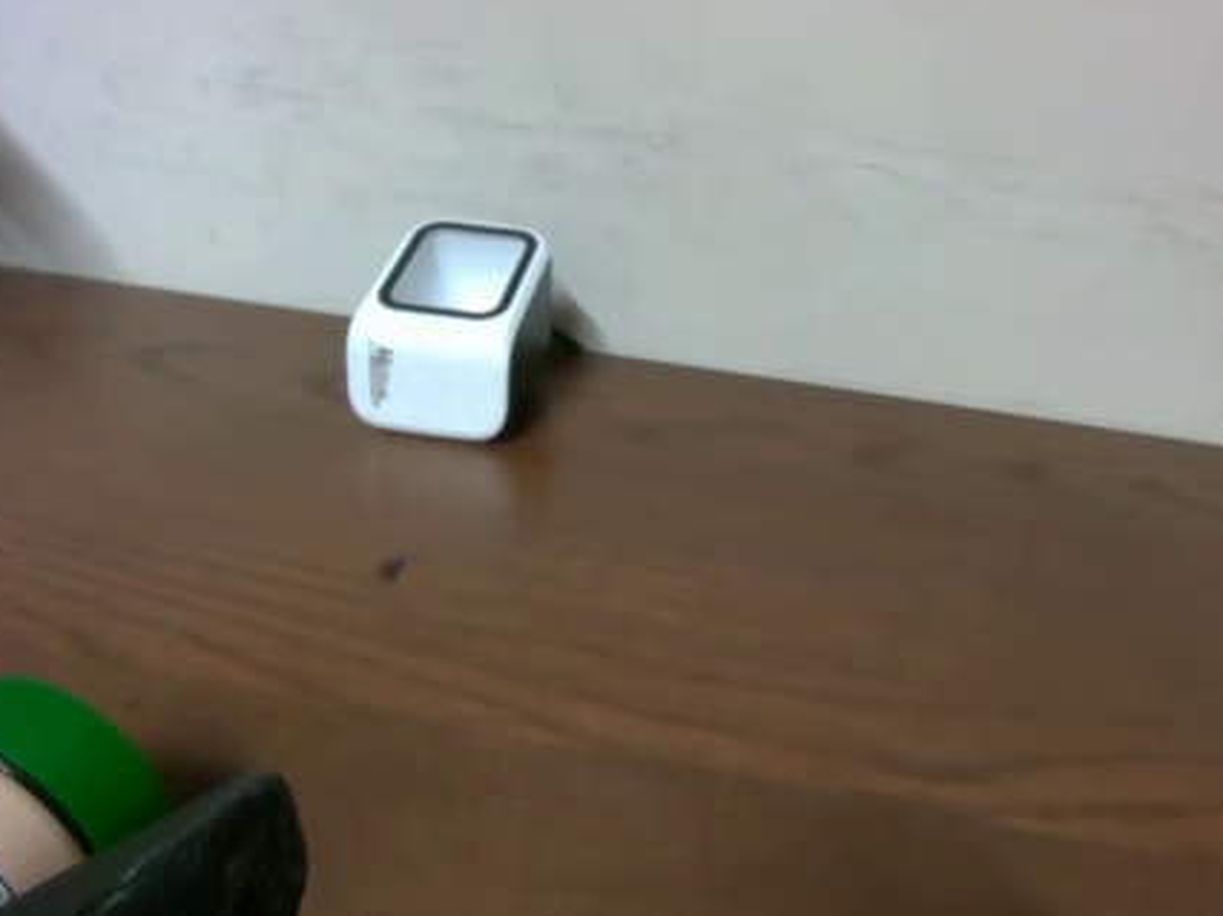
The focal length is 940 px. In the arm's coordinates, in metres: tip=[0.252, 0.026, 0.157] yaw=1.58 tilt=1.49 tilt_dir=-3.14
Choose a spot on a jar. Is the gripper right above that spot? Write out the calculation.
Jar: at (4, 791)
Going straight down, the gripper lands: below the picture
Offset right in the picture ≈ -0.166 m
Offset up in the picture ≈ 0.088 m
Picture right, in the arm's axes = (cos(yaw), sin(yaw)) = (cos(1.58), sin(1.58)) = (-0.009, 1.000)
Picture up, in the arm's axes = (-sin(yaw), cos(yaw)) = (-1.000, -0.009)
Move = offset right × picture right + offset up × picture up = -0.166 × (-0.009, 1.000) + 0.088 × (-1.000, -0.009) = (-0.087, -0.167) m
Target = tip + move = (0.252, 0.026) + (-0.087, -0.167) = (0.165, -0.141) m
Distance to move = √((-0.087)² + (-0.167)²) = 0.188 m
Lined up (within 0.02 m)? 0.188 ≥ 0.02, so no
